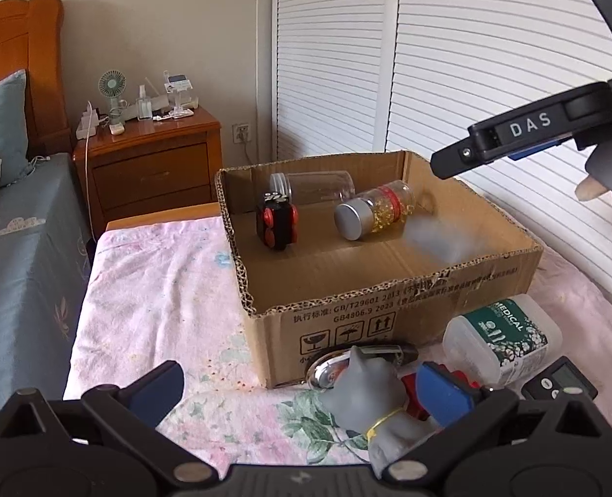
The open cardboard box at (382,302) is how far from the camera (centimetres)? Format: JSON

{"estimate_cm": 22.8}

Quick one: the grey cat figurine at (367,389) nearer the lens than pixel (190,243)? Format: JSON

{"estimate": true}

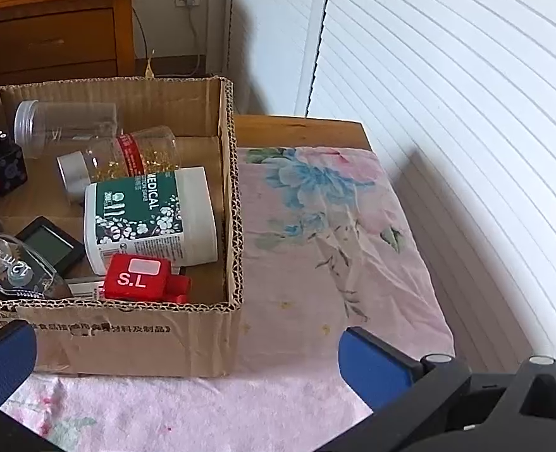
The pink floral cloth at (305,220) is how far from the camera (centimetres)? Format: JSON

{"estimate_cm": 38.9}

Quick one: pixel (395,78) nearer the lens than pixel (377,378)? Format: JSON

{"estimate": false}

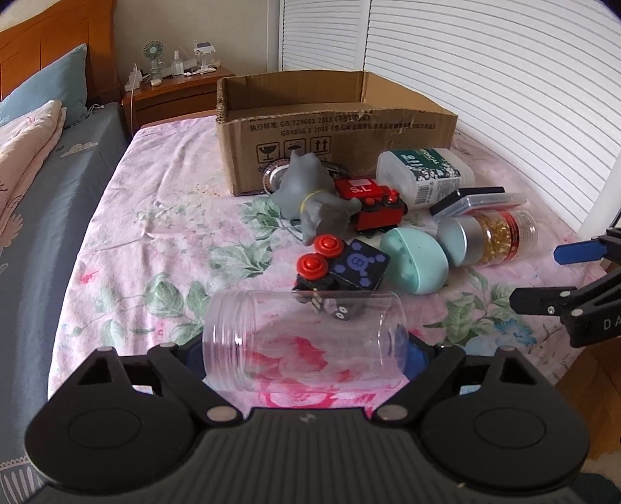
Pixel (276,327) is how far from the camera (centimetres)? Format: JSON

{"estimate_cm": 11.7}

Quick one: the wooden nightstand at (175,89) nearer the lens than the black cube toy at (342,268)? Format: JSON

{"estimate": false}

